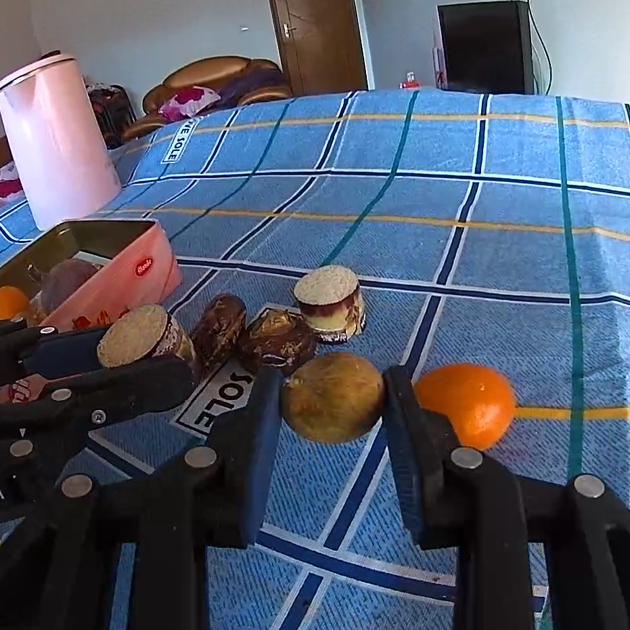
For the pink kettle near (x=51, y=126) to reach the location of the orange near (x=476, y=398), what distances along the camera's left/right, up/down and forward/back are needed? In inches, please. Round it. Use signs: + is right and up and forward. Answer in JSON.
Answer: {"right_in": 15, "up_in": -9, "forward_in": -11}
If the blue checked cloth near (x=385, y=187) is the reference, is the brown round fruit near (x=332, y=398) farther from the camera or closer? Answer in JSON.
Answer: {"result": "closer"}
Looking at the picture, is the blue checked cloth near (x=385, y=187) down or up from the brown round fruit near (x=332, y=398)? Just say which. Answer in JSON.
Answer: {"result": "up"}
